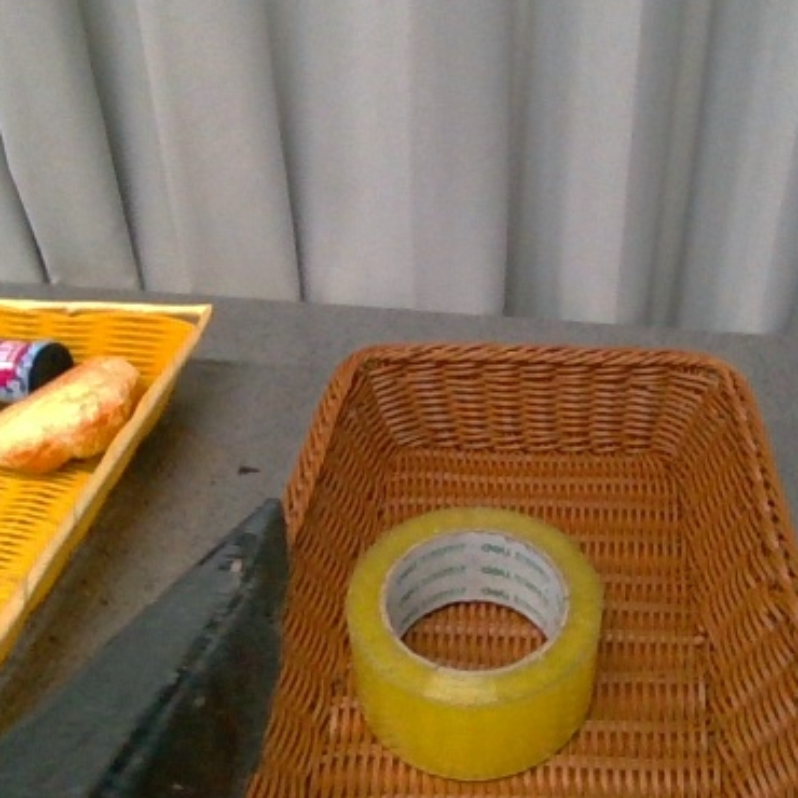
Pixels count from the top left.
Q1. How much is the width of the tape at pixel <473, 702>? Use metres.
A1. 0.102m.

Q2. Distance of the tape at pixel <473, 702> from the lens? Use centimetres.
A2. 32.9cm.

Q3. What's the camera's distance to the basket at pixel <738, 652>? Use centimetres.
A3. 38.0cm.

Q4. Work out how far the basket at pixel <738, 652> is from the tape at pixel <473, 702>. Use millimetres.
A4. 129mm.

